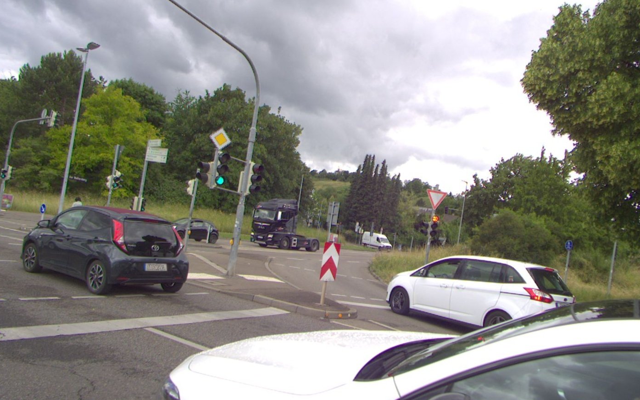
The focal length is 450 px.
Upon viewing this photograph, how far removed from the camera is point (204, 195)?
55538 millimetres

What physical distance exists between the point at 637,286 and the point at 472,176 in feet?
64.5

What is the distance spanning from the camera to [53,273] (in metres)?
9.54

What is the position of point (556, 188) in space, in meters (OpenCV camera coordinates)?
(17.77, -0.87, 32.75)

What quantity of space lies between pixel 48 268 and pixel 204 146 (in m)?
49.7

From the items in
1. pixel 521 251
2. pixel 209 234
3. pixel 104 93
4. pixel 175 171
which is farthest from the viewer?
pixel 175 171

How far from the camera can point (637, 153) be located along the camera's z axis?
8787mm

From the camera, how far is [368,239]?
73.1 m

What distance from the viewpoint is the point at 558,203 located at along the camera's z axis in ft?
107

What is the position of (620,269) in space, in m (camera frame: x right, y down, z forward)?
(19.36, 4.24, 27.46)

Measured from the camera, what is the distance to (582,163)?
12.1 m

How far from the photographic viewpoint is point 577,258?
1050 inches

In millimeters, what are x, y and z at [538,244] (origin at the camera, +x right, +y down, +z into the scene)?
(12486, 2433, 24834)

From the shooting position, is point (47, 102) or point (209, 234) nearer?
point (209, 234)

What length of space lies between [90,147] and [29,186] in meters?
7.12

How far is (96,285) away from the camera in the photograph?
793 centimetres

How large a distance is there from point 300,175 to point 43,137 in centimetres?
3432

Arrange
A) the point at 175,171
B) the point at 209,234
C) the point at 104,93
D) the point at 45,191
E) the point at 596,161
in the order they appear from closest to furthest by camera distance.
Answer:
the point at 596,161 < the point at 209,234 < the point at 45,191 < the point at 104,93 < the point at 175,171

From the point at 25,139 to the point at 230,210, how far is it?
21420 millimetres

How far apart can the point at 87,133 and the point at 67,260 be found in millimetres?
44205

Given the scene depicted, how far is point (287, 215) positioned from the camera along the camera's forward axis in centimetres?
3508

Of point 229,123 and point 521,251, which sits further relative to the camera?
point 229,123

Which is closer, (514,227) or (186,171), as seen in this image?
(514,227)
